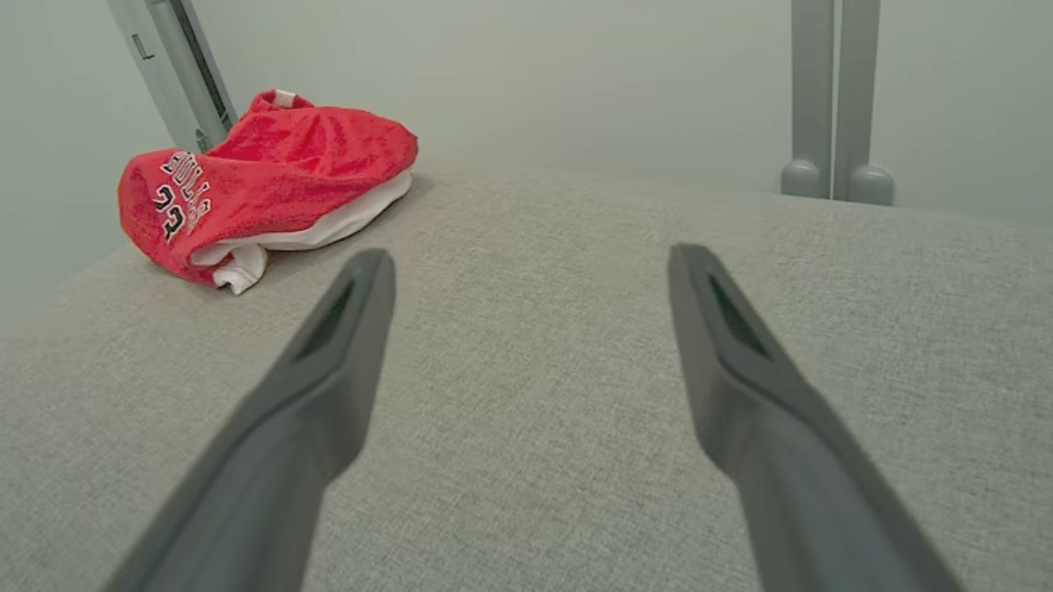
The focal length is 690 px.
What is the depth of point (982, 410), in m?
0.251
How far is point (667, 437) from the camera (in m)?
0.270
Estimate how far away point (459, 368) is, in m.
0.331
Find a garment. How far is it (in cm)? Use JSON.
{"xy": [259, 186], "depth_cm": 43.8}
